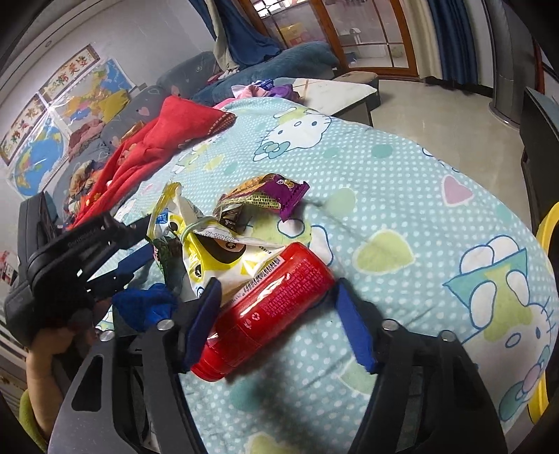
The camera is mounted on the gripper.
[INFO] which farther the surface at x=202, y=95 vs the surface at x=225, y=247: surface at x=202, y=95
[INFO] the surface at x=210, y=155 depth (from camera) (cm): 29.6
[INFO] distance to the surface at x=249, y=50 minus distance to the surface at x=262, y=173 (cm): 145.4
[INFO] the surface at x=339, y=74 distance to camera (cm): 169.3
[INFO] camera depth of the surface at x=411, y=143 (cm): 14.9
